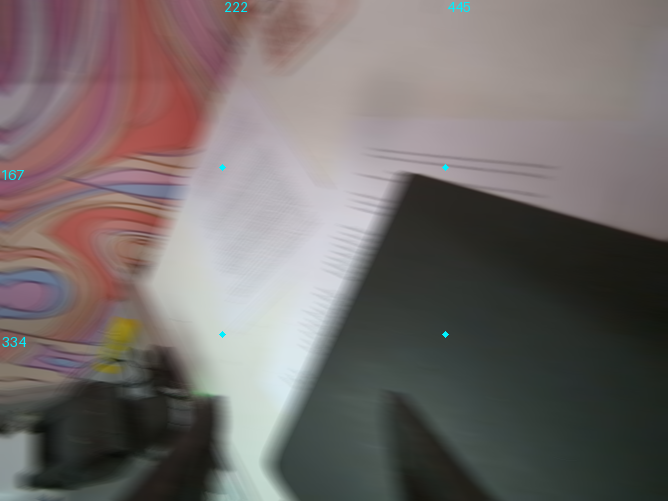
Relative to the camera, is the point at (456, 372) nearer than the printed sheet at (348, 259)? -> yes
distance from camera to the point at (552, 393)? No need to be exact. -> ~0.19 m
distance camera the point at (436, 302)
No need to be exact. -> ~0.24 m
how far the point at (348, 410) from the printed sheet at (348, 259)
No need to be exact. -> ~0.13 m
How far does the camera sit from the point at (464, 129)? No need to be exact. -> ~0.25 m
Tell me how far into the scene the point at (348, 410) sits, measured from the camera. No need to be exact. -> ~0.26 m
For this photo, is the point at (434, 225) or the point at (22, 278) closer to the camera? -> the point at (434, 225)
